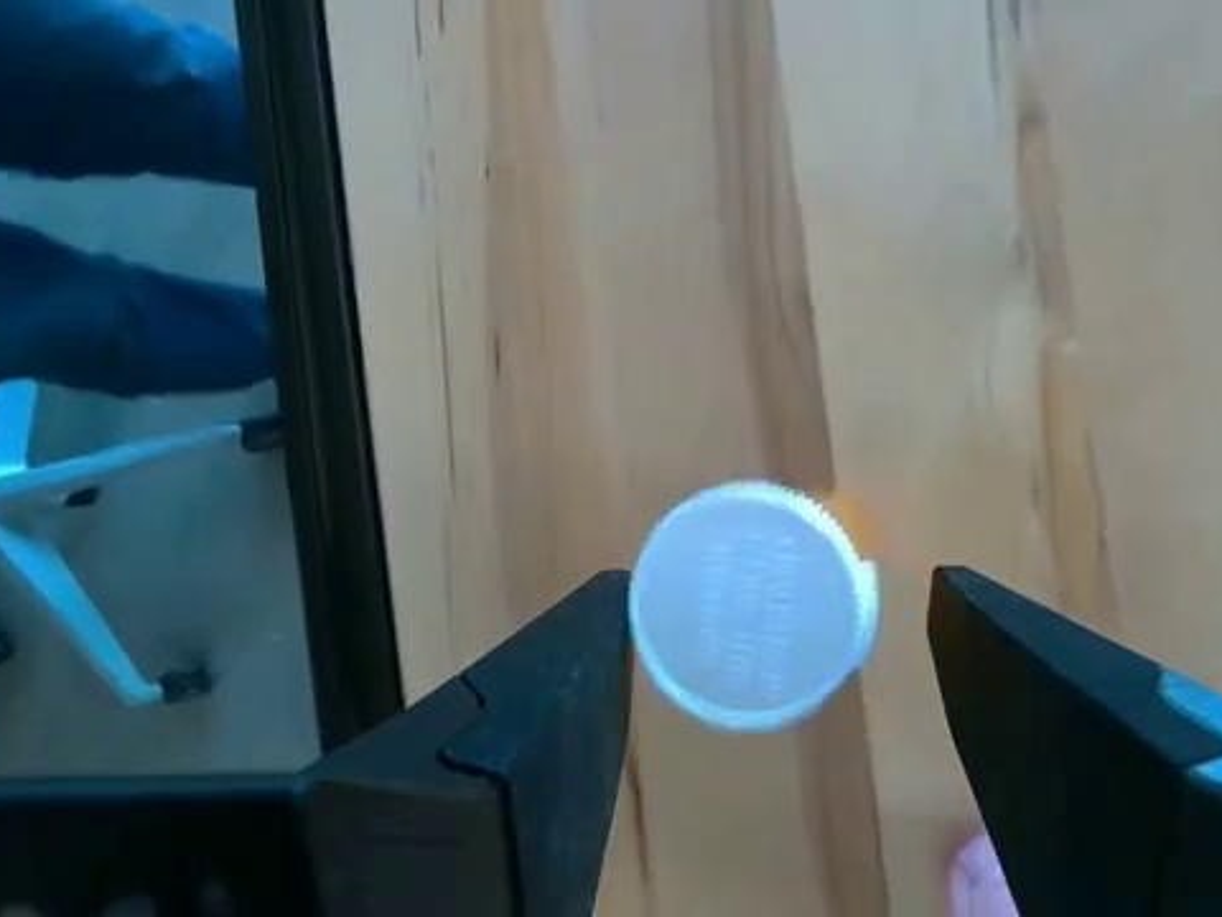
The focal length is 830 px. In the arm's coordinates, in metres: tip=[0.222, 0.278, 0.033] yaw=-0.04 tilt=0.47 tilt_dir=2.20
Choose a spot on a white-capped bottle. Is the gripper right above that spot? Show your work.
White-capped bottle: pixel (752, 607)
Spot straight below the gripper: (796, 598)
Offset right in the image ≈ 0.000 m
Offset up in the image ≈ 0.002 m
Image right, in the arm's axes = (cos(yaw), sin(yaw)) = (cos(-0.04), sin(-0.04)) = (0.999, -0.040)
Image up, in the arm's axes = (-sin(yaw), cos(yaw)) = (0.040, 0.999)
Move = offset right × image right + offset up × image up = 0.000 × (0.999, -0.040) + 0.002 × (0.040, 0.999) = (0.000, 0.002) m
Target = tip + move = (0.222, 0.278) + (0.000, 0.002) = (0.222, 0.280) m
Length of the move = √(0.000² + 0.002²) = 0.002 m
Lined up (within 0.02 m)? 0.002 < 0.02, so yes
